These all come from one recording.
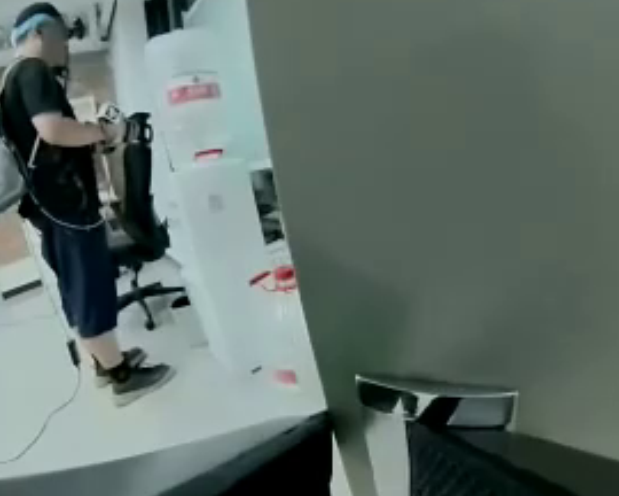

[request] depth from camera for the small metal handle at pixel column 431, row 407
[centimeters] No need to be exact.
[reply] 9
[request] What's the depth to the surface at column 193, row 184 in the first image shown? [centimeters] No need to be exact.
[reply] 121
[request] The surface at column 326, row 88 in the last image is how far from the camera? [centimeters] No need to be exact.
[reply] 9
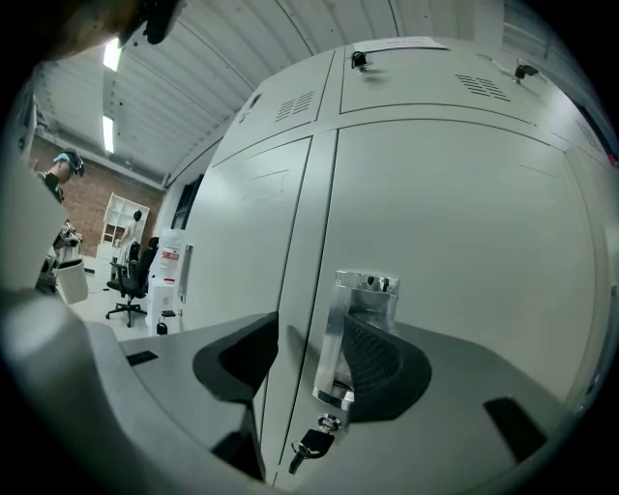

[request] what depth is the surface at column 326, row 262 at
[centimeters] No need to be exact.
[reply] 11
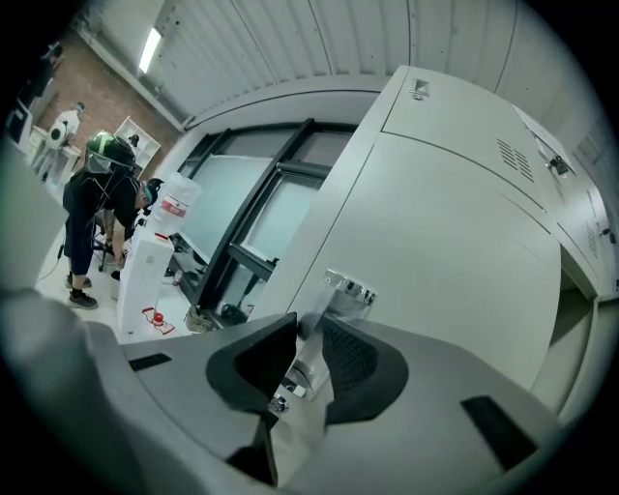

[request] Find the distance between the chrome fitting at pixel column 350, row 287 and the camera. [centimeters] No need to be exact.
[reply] 11
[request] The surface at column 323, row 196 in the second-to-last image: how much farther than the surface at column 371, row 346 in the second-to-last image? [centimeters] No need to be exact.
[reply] 6
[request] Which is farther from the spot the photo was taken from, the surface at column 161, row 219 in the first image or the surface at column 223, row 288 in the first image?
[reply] surface at column 161, row 219 in the first image
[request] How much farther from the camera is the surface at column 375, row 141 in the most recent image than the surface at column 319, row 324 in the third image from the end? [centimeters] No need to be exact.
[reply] 4
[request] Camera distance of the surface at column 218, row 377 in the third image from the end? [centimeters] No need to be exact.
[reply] 144
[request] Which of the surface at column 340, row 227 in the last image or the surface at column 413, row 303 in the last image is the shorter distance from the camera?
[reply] surface at column 413, row 303 in the last image
